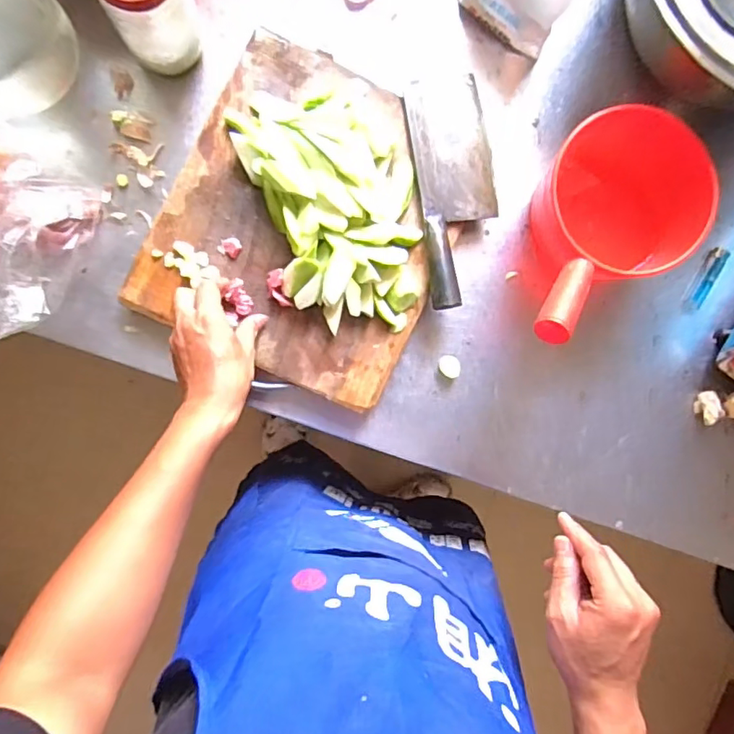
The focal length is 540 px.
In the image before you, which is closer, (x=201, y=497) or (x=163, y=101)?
(x=163, y=101)

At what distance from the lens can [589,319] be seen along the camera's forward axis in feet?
2.154

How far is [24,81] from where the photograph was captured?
0.563 m

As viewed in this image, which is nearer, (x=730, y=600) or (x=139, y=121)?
(x=139, y=121)

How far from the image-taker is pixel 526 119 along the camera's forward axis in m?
0.664

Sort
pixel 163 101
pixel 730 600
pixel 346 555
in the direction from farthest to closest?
1. pixel 730 600
2. pixel 163 101
3. pixel 346 555

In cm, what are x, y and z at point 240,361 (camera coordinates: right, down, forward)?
(-12.3, -0.6, 52.1)

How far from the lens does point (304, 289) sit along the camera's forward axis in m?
0.585

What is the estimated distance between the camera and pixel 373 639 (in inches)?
14.08

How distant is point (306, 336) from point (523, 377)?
0.264 m

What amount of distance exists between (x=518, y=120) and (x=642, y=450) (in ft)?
1.434

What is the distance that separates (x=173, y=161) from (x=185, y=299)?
199mm

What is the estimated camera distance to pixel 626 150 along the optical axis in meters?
0.613

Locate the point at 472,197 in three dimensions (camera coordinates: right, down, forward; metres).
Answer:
(0.122, -0.196, 0.625)

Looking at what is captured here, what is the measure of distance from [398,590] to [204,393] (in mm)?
247

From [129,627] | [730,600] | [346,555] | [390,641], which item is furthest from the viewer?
[730,600]

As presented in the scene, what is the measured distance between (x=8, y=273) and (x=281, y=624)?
18.62 inches

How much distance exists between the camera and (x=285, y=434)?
134.4 centimetres

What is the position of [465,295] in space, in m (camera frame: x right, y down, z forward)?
(0.119, -0.087, 0.653)

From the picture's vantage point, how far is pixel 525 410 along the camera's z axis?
650 mm

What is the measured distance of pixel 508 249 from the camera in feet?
2.170

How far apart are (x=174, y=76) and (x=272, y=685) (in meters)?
0.632

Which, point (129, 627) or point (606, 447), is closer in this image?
point (129, 627)
